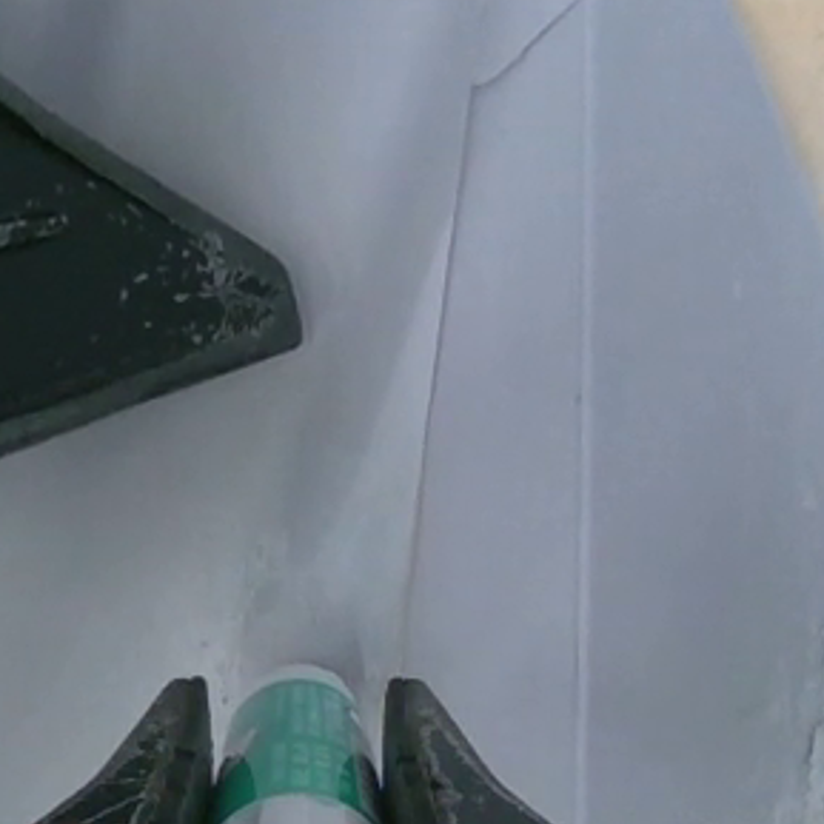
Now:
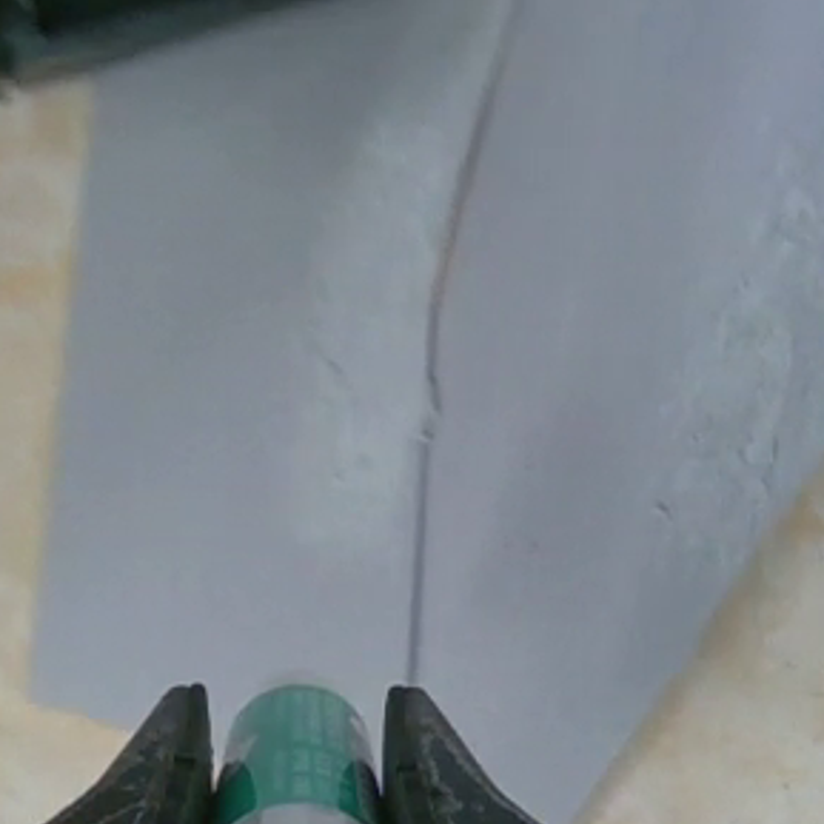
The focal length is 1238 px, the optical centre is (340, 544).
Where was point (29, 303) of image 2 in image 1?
out of view
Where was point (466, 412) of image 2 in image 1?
out of view
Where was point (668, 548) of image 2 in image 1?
out of view
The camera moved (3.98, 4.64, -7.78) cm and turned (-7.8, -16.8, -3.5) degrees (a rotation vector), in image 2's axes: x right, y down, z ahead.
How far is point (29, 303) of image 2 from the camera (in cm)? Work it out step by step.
Same point in image 1: out of view, so can't triangulate
Depth by eye ≈ 28.0 cm
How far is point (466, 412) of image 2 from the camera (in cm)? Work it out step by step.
Same point in image 1: out of view, so can't triangulate
Depth by eye ≈ 24.9 cm
